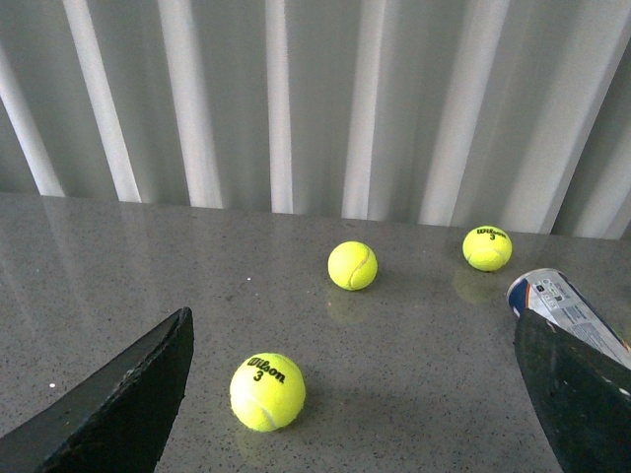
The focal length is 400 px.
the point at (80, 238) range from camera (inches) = 24.5
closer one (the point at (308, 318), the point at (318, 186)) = point at (308, 318)
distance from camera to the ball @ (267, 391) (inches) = 13.0
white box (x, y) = Not in frame.
